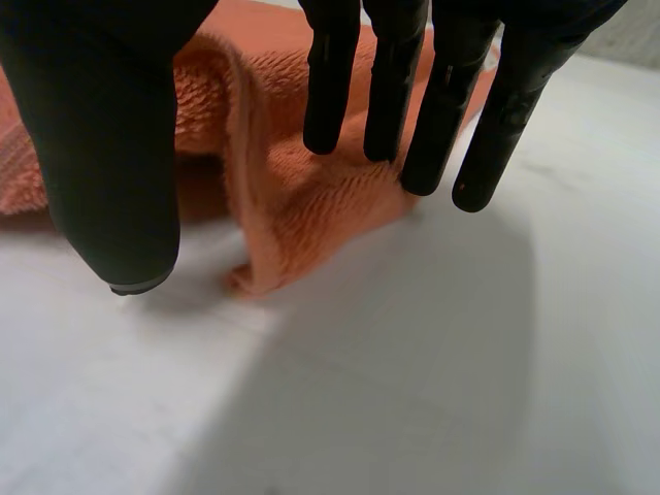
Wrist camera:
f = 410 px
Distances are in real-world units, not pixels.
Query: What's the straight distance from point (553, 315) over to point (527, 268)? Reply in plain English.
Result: The distance separating point (553, 315) and point (527, 268) is roughly 2.1 cm.
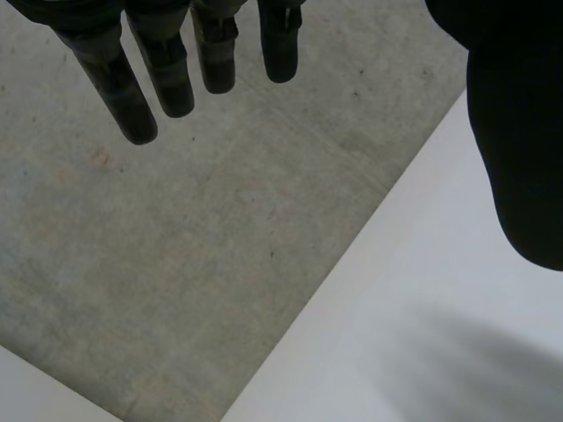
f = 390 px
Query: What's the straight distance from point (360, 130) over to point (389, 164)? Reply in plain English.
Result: The distance separating point (360, 130) and point (389, 164) is roughly 7.9 cm.
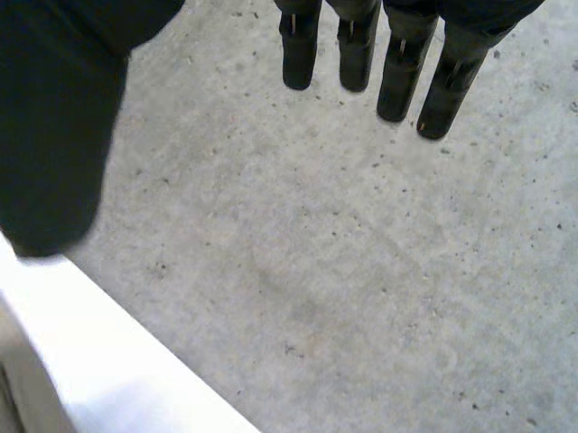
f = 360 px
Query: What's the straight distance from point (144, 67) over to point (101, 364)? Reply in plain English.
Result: The distance separating point (144, 67) and point (101, 364) is roughly 38.5 cm.
